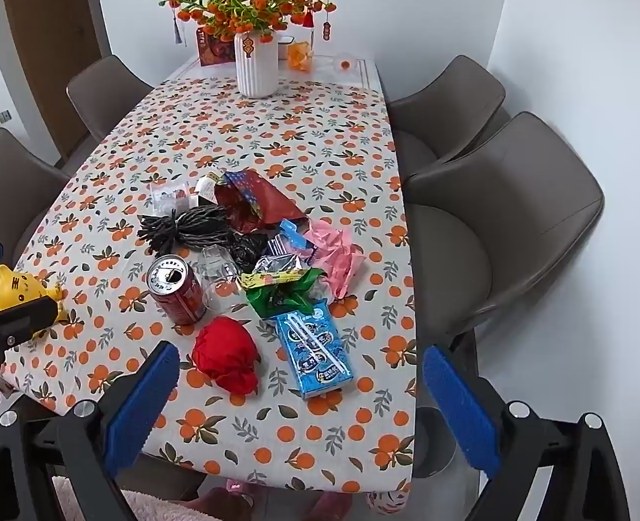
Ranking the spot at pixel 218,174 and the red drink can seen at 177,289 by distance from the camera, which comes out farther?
Comparing the red drink can seen at 177,289 and the spot at pixel 218,174, the more distant object is the spot at pixel 218,174.
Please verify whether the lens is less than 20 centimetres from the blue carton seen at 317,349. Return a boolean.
false
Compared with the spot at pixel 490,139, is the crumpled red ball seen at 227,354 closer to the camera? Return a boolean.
true
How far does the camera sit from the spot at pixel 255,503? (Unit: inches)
In this image, the depth of the spot at pixel 255,503 is roughly 31.1 inches.
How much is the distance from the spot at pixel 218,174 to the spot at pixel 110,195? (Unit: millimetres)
The spot at pixel 218,174 and the spot at pixel 110,195 are 264 millimetres apart.
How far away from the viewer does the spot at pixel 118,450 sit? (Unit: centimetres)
The estimated depth of the spot at pixel 118,450 from the camera is 5.7 centimetres.
